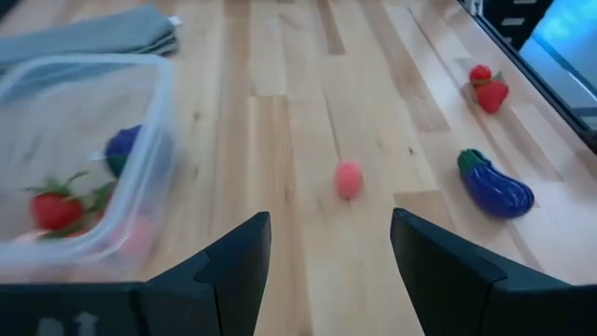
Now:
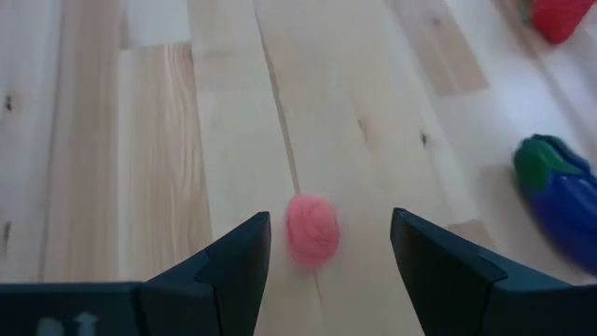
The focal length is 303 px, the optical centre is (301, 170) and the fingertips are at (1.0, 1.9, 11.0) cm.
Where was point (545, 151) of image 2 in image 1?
[470, 154]
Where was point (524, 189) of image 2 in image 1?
[462, 175]
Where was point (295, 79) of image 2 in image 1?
[342, 117]
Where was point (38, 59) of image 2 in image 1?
[209, 96]
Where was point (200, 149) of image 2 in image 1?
[290, 145]
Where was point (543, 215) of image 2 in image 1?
[471, 187]
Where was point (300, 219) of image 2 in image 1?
[342, 171]
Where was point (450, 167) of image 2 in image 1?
[424, 165]
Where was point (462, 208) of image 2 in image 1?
[429, 184]
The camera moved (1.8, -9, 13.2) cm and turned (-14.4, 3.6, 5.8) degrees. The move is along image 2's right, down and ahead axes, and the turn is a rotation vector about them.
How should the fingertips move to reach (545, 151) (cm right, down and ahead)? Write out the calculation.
In image 1: (470, 154)
Lens distortion: small
With the camera's turn undone = (470, 154) rotated by (14.4, -3.6, -5.8) degrees = (448, 60)
Parallax in x = 448 − 545 = -97 px
Pixels from centre = 448 − 301 = 147 px
Depth = (focal length × move right − pixels from centre × move ahead) / parallax = (303 × 1.8 − 147 × 13.2) / (-97) = (545.4 − 1940.4) / (-97) = -1395 / (-97) = 14.4 cm
Right of the camera = (x − centre x) × depth / focal length = (545 − 301) × 14.4 / 303 = 11.6 cm
Down from the camera = (y − centre y) × depth / focal length = (151 − 170) × 14.4 / 303 = -0.9 cm
From the fingertips = (right, down, depth) − fingertips = (11.6, -0.9, 14.4) − (1.0, 1.9, 11.0) = (10.6, -2.8, 3.4) cm
Between the fingers? no
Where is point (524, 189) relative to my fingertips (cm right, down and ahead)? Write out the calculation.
In image 1: (462, 175)
Lens distortion: small
With the camera's turn undone = (462, 175) rotated by (14.4, -3.6, -5.8) degrees = (439, 83)
Parallax in y = 83 − 189 = -106 px
Pixels from centre = 83 − 170 = -87 px
Depth = (focal length × move down − pixels from centre × move ahead) / parallax = (303 × (-9) − (-87) × 13.2) / (-106) = (-2727 − (-1148.4)) / (-106) = -1578.6 / (-106) = 14.9 cm
Right of the camera = (x − centre x) × depth / focal length = (524 − 301) × 14.9 / 303 = 11.0 cm
Down from the camera = (y − centre y) × depth / focal length = (189 − 170) × 14.9 / 303 = 0.9 cm
From the fingertips = (right, down, depth) − fingertips = (11.0, 0.9, 14.9) − (1.0, 1.9, 11.0) = (10.0, -1.0, 3.9) cm
Between the fingers? no
